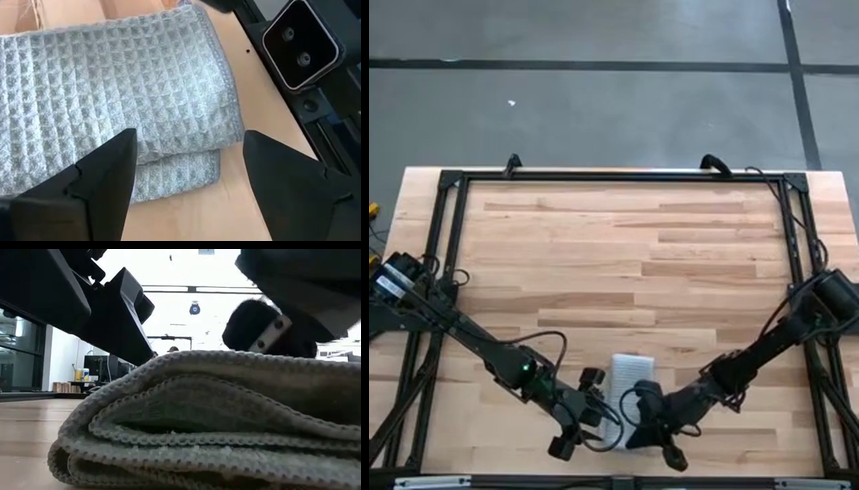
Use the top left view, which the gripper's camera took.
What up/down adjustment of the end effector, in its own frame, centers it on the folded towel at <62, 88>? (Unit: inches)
0.3 inches up

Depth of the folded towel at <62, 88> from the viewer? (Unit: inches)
6.2 inches

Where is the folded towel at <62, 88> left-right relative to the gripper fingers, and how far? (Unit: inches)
2.7 inches left

